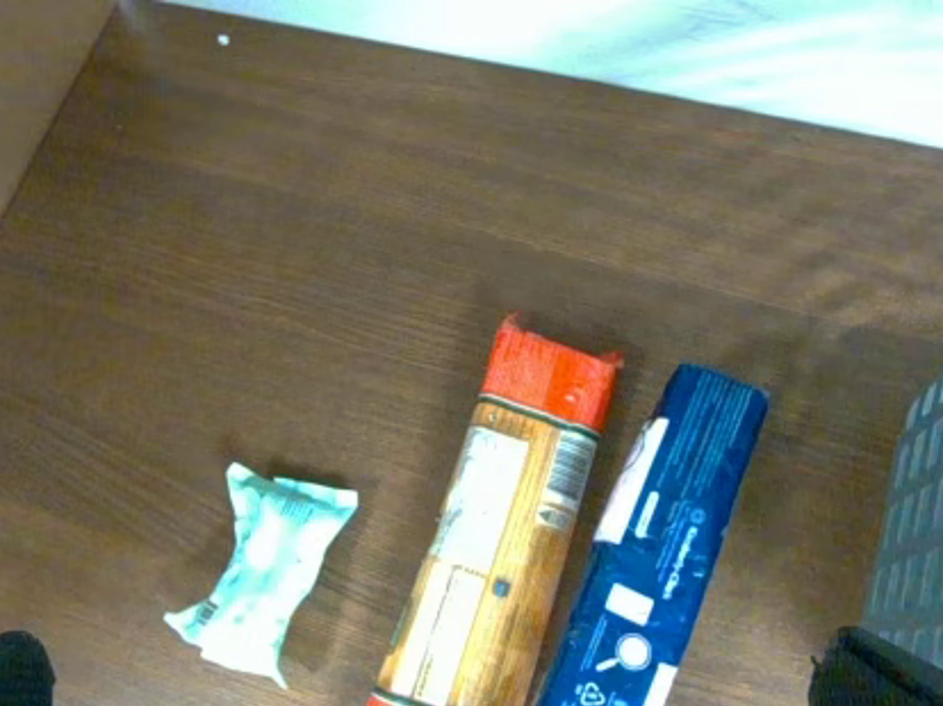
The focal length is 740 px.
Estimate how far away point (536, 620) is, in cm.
42.4
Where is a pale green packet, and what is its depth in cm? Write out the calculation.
Pixel: (265, 570)
Opposite edges: (219, 666), (294, 480)
Apparent span = √((294 - 219)² + (666 - 480)²) = 201 px
Physical span ≈ 11.6 cm
Depth = focal length × physical span / apparent span = 740 × 11.6 / 201 = 42.7 cm
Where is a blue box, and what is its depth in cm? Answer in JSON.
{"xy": [638, 604], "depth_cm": 37.8}
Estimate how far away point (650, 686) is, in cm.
36.6
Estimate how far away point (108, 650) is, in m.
0.468
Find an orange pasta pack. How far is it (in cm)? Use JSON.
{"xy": [490, 559], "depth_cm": 42.8}
